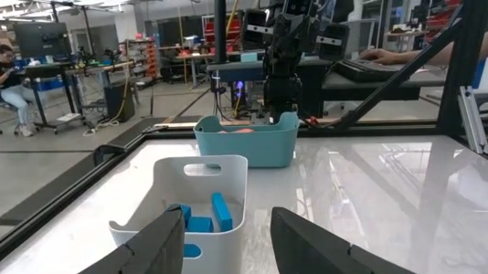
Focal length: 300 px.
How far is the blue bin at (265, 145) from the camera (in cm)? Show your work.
Physical span: about 19.3 cm
Edges: (198, 144), (295, 139)
Span in pixels = sqrt((295 - 198)^2 + (144 - 139)^2) = 97 px
Distance from the camera = focal length * physical span / span in pixels = 300 * 19.3 / 97 = 59.7 cm
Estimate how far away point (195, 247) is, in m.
0.303
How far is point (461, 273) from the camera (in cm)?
30.8
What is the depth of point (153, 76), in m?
4.740
